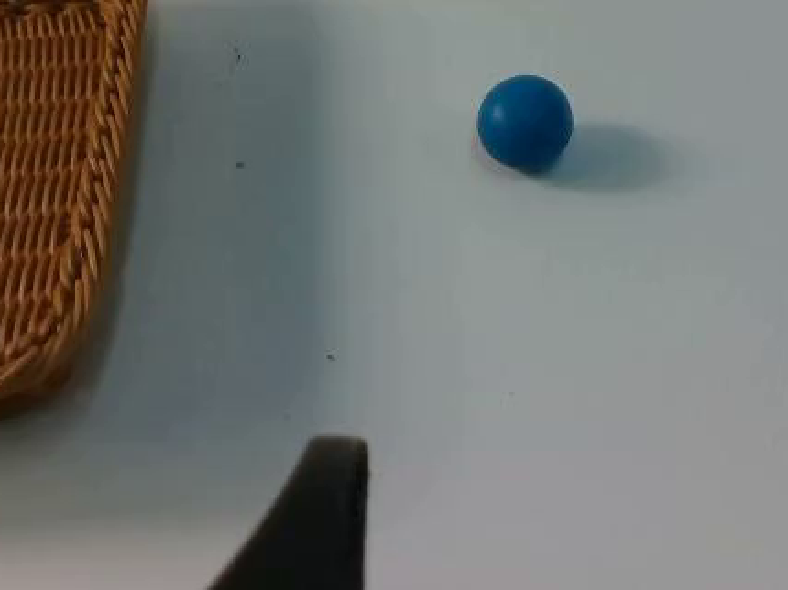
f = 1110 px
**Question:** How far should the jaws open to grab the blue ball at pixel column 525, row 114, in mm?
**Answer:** 43

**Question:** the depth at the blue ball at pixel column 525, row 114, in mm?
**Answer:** 508

